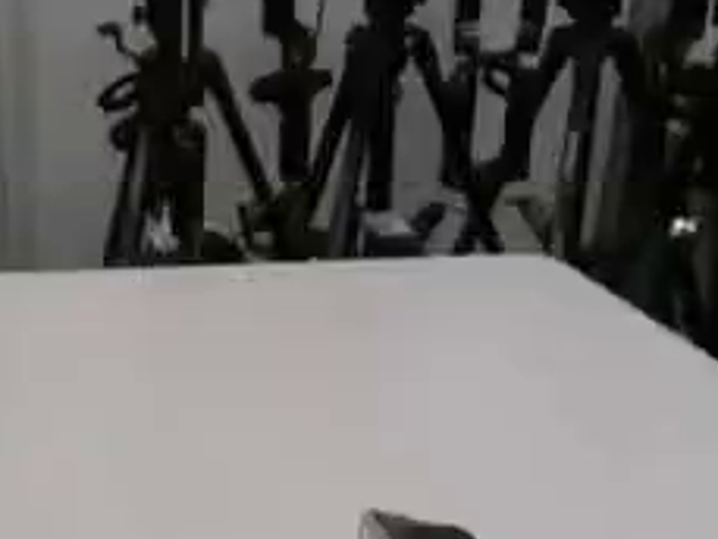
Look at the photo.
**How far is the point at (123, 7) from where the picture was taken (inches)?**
63.4 in.

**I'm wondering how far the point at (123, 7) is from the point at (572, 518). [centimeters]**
roughly 135.3 cm

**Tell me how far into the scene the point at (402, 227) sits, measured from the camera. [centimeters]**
144.1 cm.

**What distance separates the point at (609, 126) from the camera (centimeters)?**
About 145.3 cm.

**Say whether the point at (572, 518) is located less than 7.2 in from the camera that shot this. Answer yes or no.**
no

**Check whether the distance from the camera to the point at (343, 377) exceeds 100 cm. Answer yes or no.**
no

